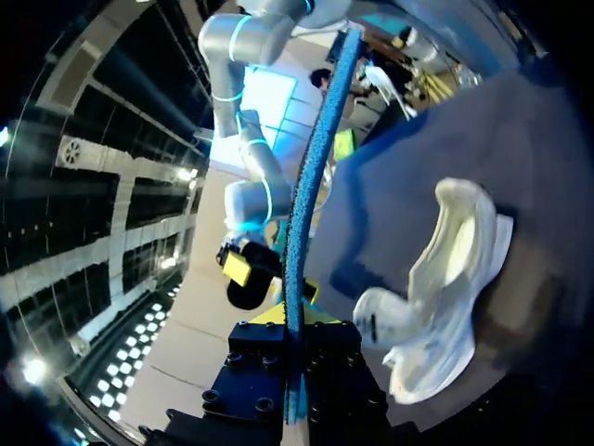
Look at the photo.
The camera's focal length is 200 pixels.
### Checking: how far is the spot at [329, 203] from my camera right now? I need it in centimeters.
96.5

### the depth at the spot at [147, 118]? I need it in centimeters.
312.0

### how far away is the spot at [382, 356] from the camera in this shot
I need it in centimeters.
28.7

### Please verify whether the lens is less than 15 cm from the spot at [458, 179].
No.

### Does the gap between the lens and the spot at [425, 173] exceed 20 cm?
Yes.

